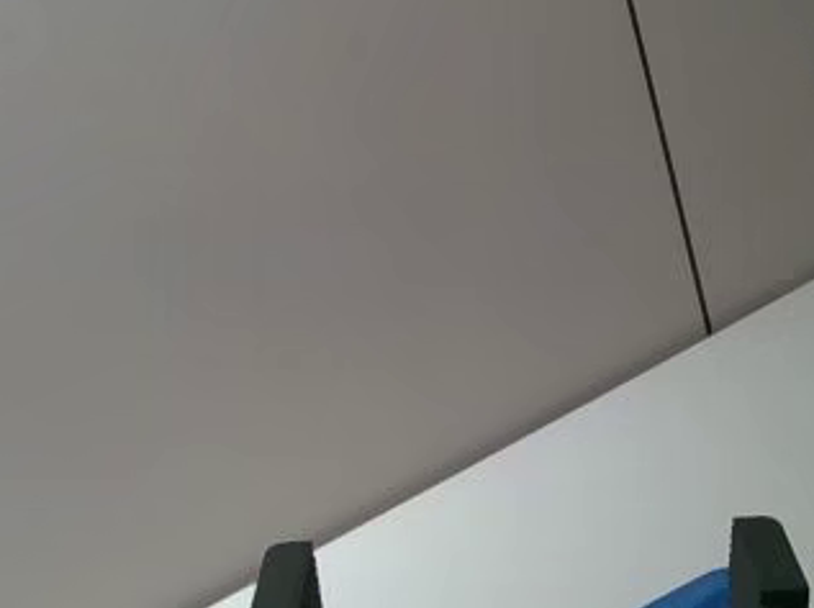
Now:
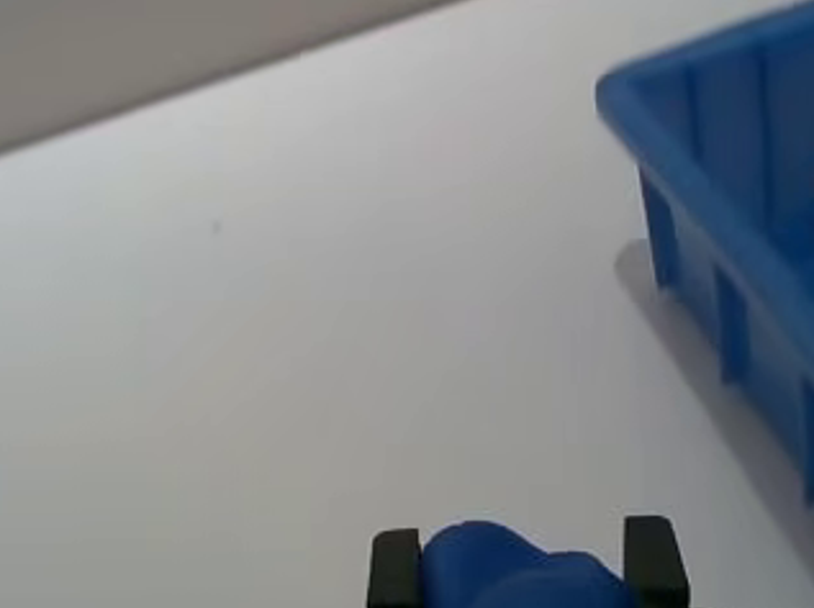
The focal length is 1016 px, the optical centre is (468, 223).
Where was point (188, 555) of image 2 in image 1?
out of view
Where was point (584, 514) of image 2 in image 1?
out of view
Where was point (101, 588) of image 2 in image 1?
out of view
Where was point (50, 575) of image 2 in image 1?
out of view
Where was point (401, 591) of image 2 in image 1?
out of view
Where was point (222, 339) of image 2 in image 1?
out of view
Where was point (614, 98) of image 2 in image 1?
out of view
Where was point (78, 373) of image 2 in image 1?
out of view
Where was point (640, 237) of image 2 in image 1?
out of view
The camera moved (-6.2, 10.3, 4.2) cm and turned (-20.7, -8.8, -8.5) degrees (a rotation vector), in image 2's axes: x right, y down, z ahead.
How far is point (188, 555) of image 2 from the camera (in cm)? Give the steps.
Match in image 1: out of view, so can't triangulate
Depth by eye ≈ 26.4 cm
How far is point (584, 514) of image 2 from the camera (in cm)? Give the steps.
Match in image 1: out of view, so can't triangulate
Depth by eye ≈ 25.3 cm
